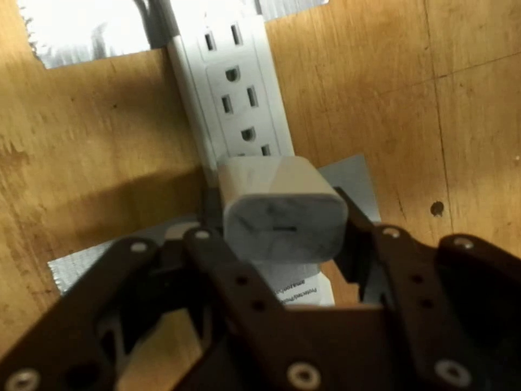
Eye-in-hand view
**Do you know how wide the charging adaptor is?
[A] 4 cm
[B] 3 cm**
A

